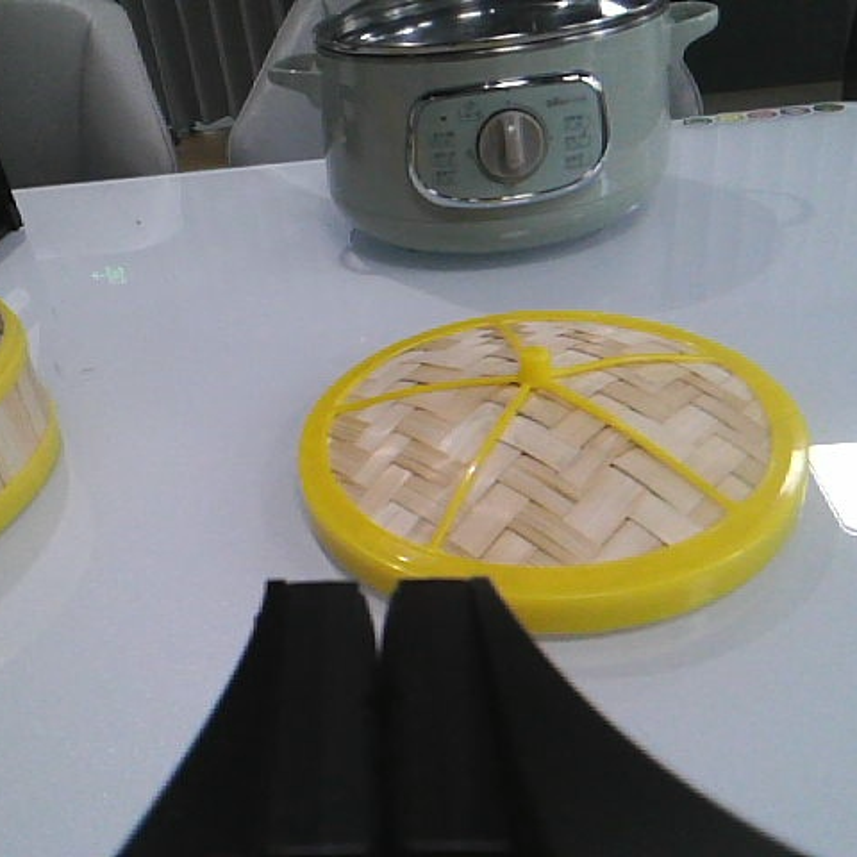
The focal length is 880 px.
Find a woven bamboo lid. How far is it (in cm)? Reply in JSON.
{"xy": [607, 465], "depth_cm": 34.1}
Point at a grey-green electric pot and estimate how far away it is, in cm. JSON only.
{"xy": [491, 125], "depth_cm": 51.7}
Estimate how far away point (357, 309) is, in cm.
55.9
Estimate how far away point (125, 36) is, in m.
0.943
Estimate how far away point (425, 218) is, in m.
0.564
